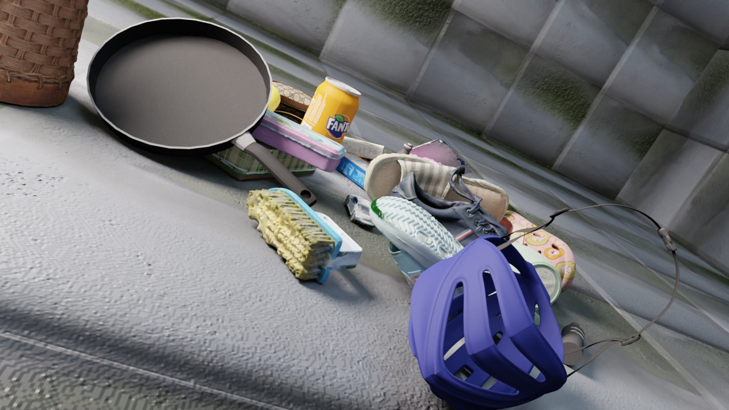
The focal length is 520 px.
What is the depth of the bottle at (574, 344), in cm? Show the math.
Endpoints: (571, 322), (575, 365)
Real span ≈ 5.8 cm
Span in the image = √((575 - 571)² + (365 - 322)²) = 43 px
Distance = focal length × real span / span in the image = 520 × 5.8 / 43 = 70.1 cm
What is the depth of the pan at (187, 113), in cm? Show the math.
Endpoints: (100, 117), (309, 190)
Real span ≈ 28.4 cm
Span in the image = √((309 - 100)² + (190 - 117)²) = 221 px
Distance = focal length × real span / span in the image = 520 × 28.4 / 221 = 66.8 cm
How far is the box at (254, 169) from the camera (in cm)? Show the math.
Endpoints: (206, 156), (316, 169)
Real span ≈ 16.5 cm
Span in the image = √((316 - 206)² + (169 - 156)²) = 111 px
Distance = focal length × real span / span in the image = 520 × 16.5 / 111 = 77.3 cm
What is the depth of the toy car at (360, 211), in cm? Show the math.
Endpoints: (346, 196), (373, 226)
Real span ≈ 6.1 cm
Span in the image = √((373 - 346)² + (226 - 196)²) = 40 px
Distance = focal length × real span / span in the image = 520 × 6.1 / 40 = 79.3 cm
